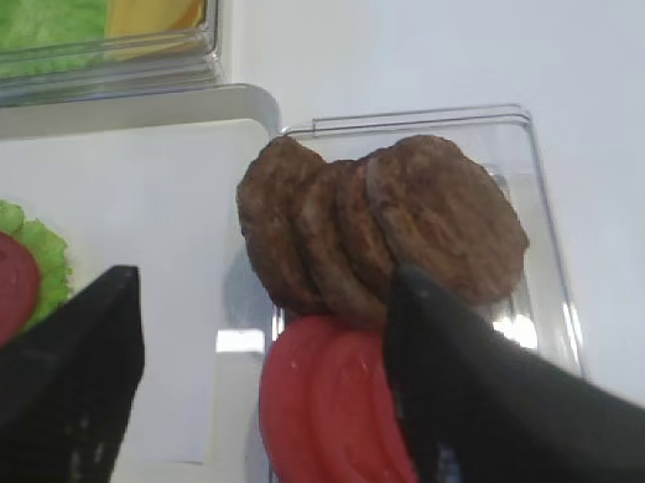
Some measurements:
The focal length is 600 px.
Query: Is the dark brown patty @ [445, 217] positioned to the left or right of the gripper in this frame? Reply in plain English.
Result: Right, as far as I can tell.
Query: Range to the dark brown patty @ [445, 217]? Reply in plain English.
Result: Approximately 11.6 inches.
